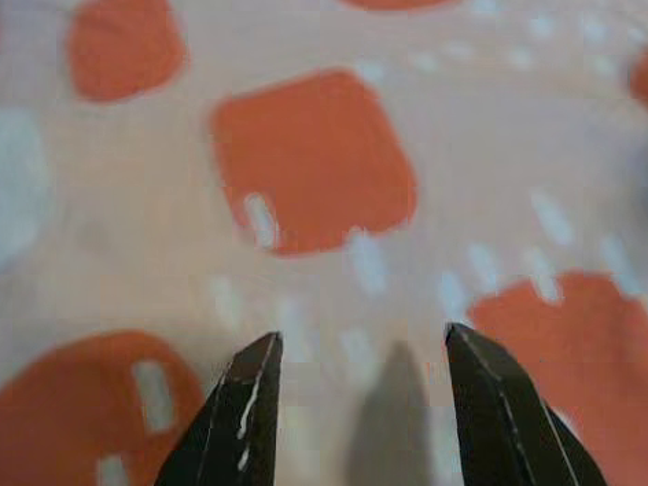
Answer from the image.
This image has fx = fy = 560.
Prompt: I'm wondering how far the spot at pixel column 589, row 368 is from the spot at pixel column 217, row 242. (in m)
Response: Approximately 0.097 m.

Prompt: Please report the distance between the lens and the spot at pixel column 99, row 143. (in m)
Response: Approximately 0.163 m.

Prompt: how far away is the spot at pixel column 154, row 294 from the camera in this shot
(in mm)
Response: Approximately 143 mm.

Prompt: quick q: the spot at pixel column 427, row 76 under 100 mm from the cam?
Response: No.

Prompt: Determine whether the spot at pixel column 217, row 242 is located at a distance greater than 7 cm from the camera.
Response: Yes.

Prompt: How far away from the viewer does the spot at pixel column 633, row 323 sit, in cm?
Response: Approximately 13.6 cm.

